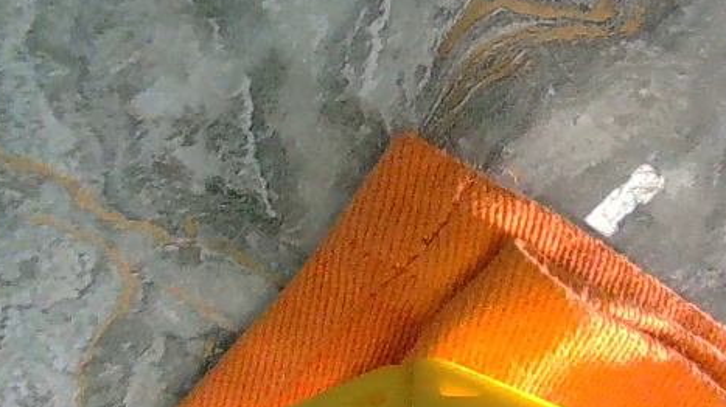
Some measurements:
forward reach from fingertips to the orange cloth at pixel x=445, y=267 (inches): 0.3
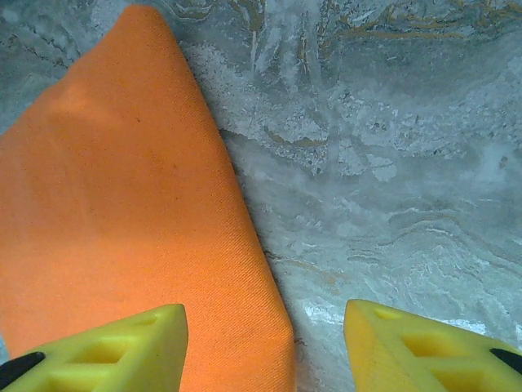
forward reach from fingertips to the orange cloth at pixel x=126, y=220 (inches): 5.2
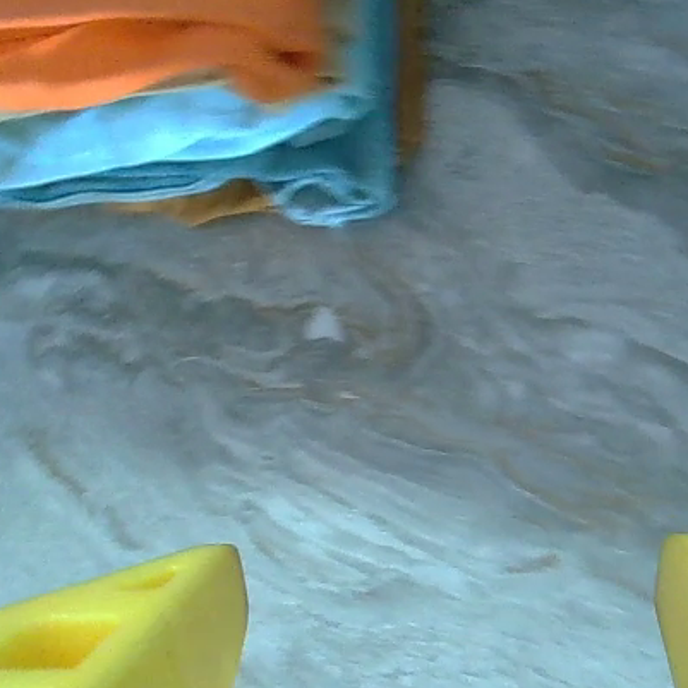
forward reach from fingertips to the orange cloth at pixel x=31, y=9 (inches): 7.4
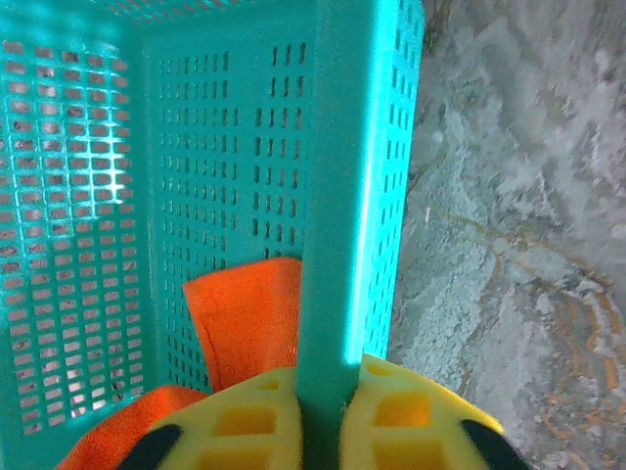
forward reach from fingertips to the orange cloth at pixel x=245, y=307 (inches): 4.3
